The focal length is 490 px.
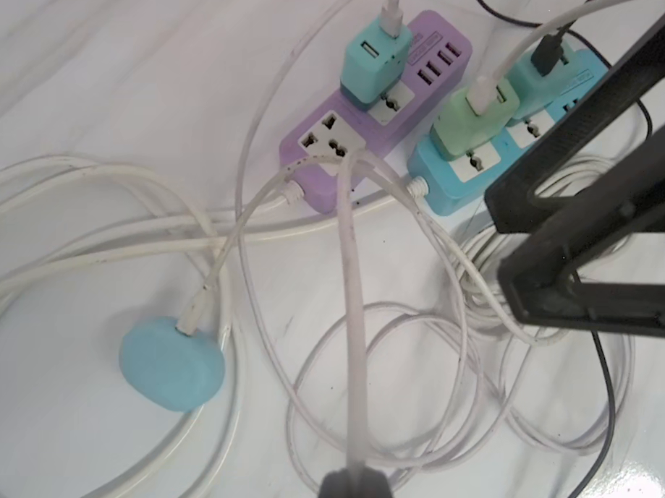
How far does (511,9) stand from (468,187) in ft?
0.58

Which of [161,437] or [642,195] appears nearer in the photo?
[642,195]

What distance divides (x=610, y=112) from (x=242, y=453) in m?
0.26

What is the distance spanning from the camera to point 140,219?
12.94 inches

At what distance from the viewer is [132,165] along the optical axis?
1.082 ft

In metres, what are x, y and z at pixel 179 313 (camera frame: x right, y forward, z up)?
(-0.096, 0.314, -0.037)

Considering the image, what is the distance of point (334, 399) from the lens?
0.30 m

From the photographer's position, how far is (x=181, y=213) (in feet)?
1.07

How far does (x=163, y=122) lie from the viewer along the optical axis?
1.143 ft

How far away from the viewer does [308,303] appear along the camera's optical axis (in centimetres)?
31.9

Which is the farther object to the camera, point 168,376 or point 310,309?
point 310,309

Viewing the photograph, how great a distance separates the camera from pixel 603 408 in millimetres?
311

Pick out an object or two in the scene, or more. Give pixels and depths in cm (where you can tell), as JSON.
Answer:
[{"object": "purple power strip", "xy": [435, 61], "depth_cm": 33.7}, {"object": "white cable", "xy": [350, 293]}]

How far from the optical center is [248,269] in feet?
1.05

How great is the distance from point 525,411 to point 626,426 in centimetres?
6.7

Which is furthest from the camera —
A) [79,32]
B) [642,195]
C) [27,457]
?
[79,32]

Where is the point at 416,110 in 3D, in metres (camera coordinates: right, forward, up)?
(0.058, 0.329, 0.090)

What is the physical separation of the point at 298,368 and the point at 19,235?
19.5cm
